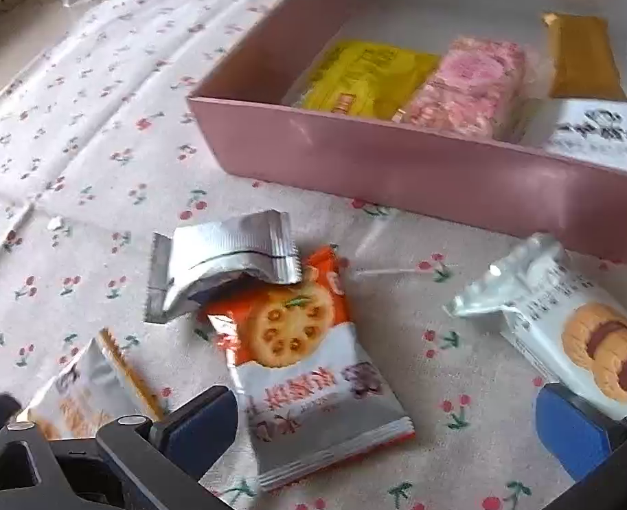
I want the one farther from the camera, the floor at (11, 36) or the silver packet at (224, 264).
Looks like the floor.
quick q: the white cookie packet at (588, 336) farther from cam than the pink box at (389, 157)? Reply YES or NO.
NO
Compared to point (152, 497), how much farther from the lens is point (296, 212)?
My estimate is 146 mm.
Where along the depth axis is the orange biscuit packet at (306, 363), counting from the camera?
Looks like 160 mm.
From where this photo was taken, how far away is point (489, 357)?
Close to 160 mm.
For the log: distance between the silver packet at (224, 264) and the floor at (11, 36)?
Somewhere around 1966 mm.
